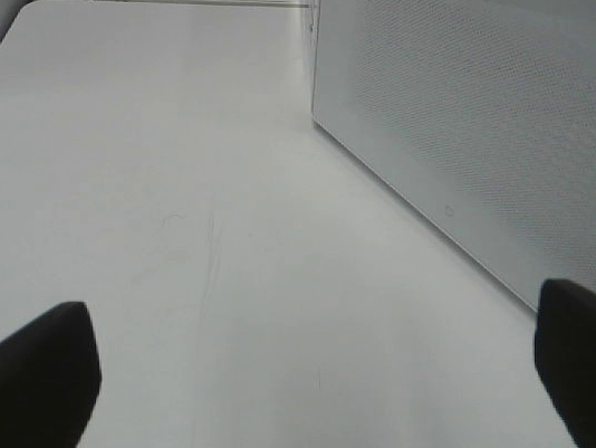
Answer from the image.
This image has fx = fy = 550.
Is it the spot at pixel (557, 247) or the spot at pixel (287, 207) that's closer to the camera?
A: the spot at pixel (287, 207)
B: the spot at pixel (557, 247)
B
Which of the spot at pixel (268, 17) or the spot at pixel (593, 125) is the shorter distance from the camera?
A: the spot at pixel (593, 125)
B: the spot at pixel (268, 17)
A
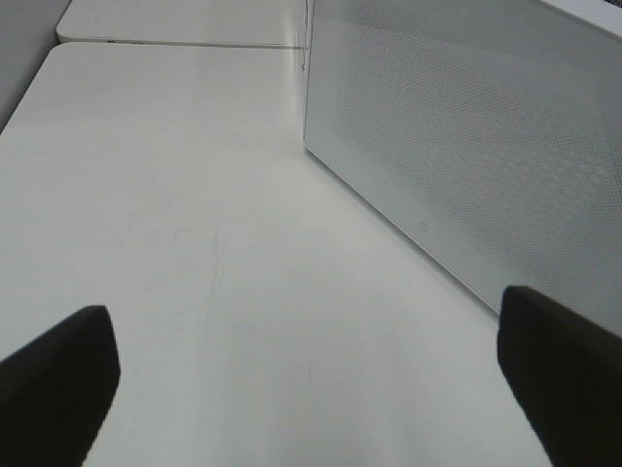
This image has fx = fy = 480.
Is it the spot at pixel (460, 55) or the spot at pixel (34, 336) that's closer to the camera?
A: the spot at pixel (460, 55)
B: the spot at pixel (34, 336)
A
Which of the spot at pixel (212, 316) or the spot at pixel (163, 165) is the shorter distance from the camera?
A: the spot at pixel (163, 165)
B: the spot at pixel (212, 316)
B
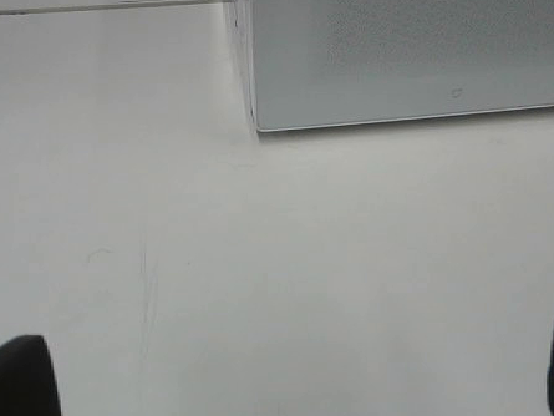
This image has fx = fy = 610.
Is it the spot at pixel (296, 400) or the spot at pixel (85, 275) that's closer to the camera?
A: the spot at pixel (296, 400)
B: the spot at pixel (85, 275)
A
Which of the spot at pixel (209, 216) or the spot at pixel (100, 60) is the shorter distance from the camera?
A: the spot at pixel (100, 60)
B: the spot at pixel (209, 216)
B
